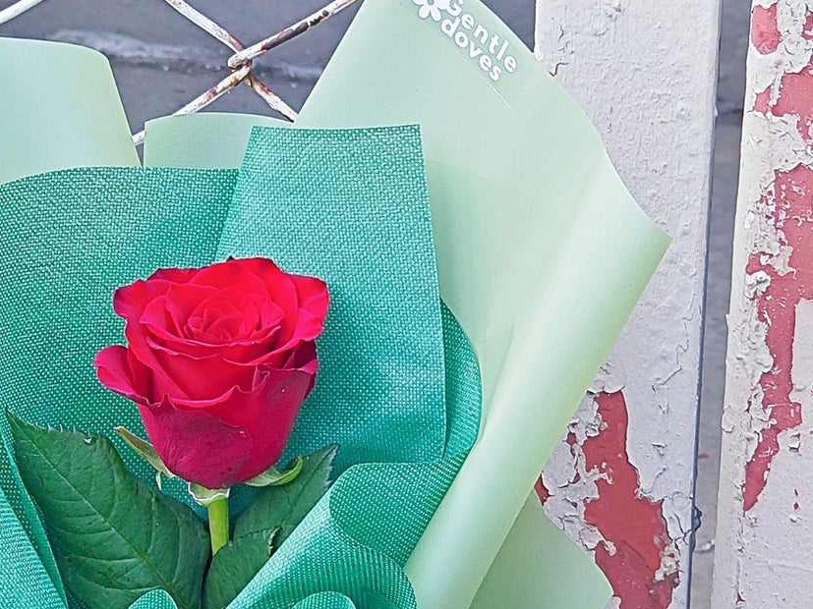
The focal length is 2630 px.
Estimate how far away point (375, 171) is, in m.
0.729
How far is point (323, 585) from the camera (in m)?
0.687
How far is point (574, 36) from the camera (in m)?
0.827
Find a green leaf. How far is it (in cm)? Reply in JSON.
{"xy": [109, 524], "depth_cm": 72.1}
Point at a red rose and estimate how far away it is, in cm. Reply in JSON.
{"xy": [218, 362], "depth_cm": 67.1}
